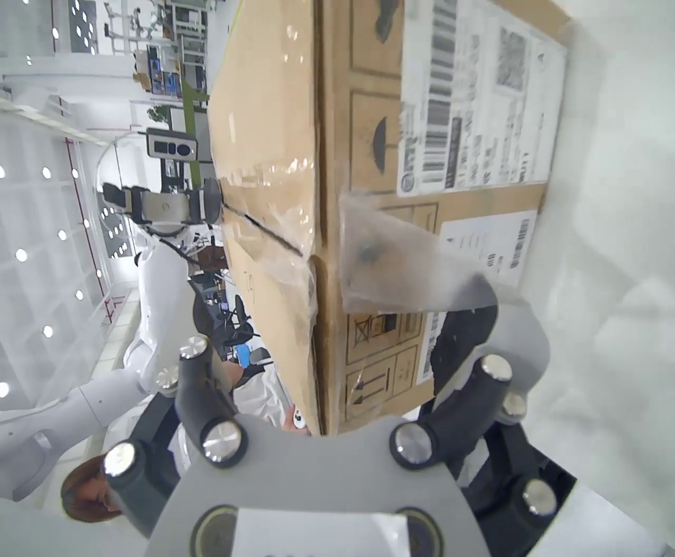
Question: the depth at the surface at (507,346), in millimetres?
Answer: 72 mm

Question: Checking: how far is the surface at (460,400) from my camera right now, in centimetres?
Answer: 6.5 cm

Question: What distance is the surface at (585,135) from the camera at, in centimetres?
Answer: 12.3 cm

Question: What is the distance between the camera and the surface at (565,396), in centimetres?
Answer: 15.5 cm

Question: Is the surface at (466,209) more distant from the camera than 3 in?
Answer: yes

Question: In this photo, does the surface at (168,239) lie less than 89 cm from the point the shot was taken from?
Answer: yes

